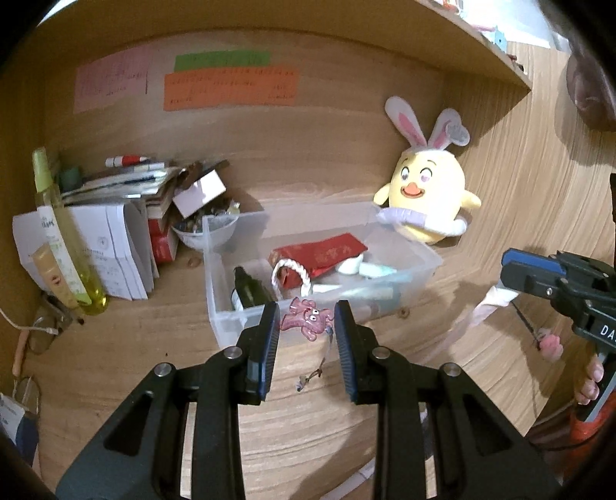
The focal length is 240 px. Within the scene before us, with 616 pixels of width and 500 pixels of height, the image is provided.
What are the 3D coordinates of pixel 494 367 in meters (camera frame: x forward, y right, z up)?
(0.198, 0.232, -0.148)

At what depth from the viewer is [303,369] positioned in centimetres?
20.8

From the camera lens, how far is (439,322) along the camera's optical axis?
263 millimetres

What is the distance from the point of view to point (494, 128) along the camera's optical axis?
0.280 m

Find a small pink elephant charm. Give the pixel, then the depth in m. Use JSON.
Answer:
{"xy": [305, 318], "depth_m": 0.128}

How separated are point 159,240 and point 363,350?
296 millimetres

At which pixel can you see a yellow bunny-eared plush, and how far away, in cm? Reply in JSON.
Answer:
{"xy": [425, 203], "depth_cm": 34.9}

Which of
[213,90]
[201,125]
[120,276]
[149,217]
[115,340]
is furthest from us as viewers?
[201,125]

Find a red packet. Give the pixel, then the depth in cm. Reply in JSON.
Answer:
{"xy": [321, 253], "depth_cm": 31.8}

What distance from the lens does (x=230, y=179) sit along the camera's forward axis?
365 mm

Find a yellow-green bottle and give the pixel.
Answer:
(64, 239)

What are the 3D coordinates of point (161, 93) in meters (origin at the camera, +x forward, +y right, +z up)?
(0.243, -0.218, 0.232)

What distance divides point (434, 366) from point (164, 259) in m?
0.369

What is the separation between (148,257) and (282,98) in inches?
11.94

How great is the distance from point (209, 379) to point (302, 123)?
0.381 metres

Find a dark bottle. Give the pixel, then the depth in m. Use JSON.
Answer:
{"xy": [246, 292], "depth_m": 0.243}

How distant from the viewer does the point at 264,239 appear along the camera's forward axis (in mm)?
325

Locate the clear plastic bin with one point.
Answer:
(217, 277)

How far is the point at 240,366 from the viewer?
74 millimetres

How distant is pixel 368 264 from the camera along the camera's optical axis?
305 millimetres

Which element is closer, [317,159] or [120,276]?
[120,276]

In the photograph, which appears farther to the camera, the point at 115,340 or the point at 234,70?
the point at 234,70

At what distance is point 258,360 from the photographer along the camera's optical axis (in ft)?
0.247
